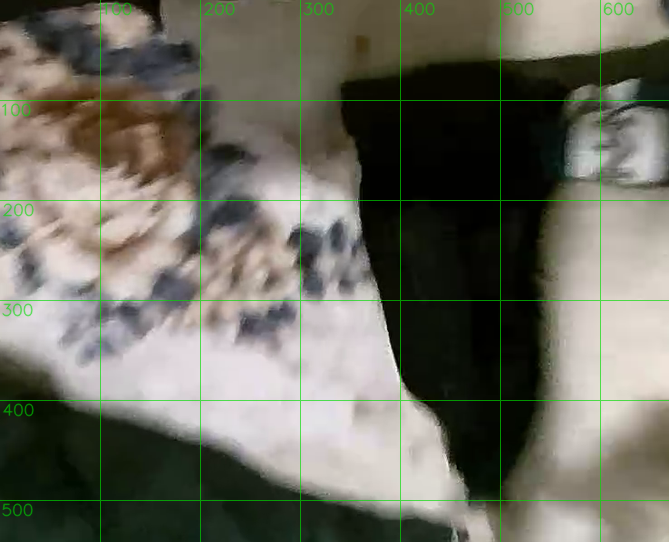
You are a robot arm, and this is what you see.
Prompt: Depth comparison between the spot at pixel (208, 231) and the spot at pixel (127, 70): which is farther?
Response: spot at pixel (208, 231)

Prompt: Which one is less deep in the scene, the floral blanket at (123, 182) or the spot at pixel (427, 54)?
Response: spot at pixel (427, 54)

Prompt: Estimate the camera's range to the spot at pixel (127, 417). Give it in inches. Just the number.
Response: 11.9

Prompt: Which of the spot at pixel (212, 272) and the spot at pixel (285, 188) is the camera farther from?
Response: spot at pixel (212, 272)

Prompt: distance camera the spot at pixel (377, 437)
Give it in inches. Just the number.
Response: 10.8

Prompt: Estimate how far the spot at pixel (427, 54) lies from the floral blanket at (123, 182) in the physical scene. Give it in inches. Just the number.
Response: 4.8

